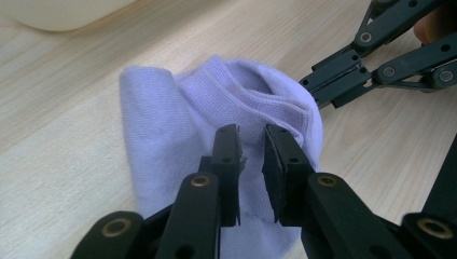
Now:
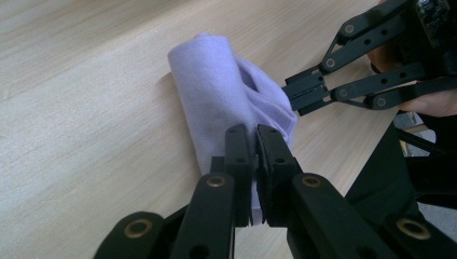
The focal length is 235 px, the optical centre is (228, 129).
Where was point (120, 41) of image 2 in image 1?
[106, 82]
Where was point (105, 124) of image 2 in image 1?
[91, 184]
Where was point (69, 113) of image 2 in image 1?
[48, 176]
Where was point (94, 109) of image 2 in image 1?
[77, 167]
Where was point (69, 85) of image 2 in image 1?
[48, 143]
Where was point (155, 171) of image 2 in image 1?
hidden
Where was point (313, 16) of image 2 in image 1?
[341, 14]
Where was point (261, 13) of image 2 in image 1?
[274, 22]
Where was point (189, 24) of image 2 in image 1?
[186, 49]
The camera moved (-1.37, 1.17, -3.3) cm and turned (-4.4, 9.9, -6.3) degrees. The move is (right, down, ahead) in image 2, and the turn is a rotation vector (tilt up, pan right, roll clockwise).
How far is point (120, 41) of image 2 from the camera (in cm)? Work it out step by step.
In image 1: (106, 82)
Lens distortion: small
Without the rotation = (106, 82) rotated by (4.4, -9.9, 6.3) degrees = (53, 39)
Parallax in x = 53 - 120 = -67 px
Pixels from centre = 53 - 228 = -175 px
Depth = (focal length * move right - pixels from centre * move ahead) / parallax = (235 * (-1.37) - (-175) * (-3.3)) / (-67) = (-321.95 - 577.5) / (-67) = -899.45 / (-67) = 13.4 cm
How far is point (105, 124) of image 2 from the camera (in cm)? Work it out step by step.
In image 1: (91, 184)
Lens distortion: small
Without the rotation = (91, 184) rotated by (4.4, -9.9, 6.3) degrees = (27, 152)
Parallax in x = 27 - 105 = -78 px
Pixels from centre = 27 - 228 = -201 px
Depth = (focal length * move right - pixels from centre * move ahead) / parallax = (235 * (-1.37) - (-201) * (-3.3)) / (-78) = (-321.95 - 663.3) / (-78) = -985.25 / (-78) = 12.6 cm
